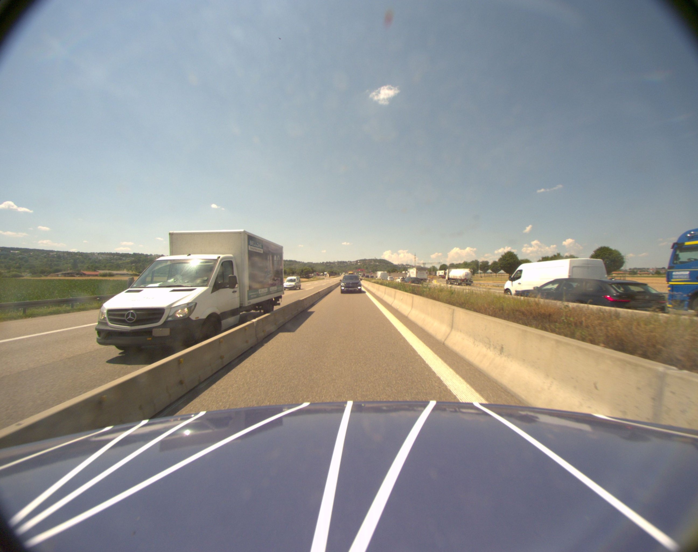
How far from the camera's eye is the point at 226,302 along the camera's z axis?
6.35m

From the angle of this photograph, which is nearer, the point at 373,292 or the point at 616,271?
the point at 616,271

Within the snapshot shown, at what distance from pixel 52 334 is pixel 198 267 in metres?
6.78

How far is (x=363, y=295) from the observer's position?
20.4 meters

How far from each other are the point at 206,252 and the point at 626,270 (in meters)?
17.2

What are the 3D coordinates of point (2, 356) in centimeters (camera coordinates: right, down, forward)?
(-830, 184, 584)

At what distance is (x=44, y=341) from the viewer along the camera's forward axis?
7.22 metres

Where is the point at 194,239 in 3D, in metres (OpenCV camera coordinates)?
(-4.61, -1.16, 7.23)

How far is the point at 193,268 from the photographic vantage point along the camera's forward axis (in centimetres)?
607

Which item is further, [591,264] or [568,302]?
[591,264]

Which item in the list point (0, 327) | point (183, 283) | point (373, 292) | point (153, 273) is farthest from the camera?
point (373, 292)

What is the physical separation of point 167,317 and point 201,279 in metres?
2.56

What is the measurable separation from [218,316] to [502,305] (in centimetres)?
697

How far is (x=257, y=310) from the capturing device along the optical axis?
959cm

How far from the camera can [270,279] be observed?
9.41 meters

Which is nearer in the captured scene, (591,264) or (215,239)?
(215,239)

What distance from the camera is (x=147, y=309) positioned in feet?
16.1

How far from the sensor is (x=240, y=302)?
23.8ft

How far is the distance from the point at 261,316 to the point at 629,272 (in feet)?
55.0

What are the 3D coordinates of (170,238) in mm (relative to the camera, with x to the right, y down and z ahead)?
(-5279, -1182, 7183)

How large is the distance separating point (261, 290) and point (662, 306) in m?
10.8

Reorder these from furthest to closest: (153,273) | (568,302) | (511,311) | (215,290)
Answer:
(153,273), (215,290), (511,311), (568,302)

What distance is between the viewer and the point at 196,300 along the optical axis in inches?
210
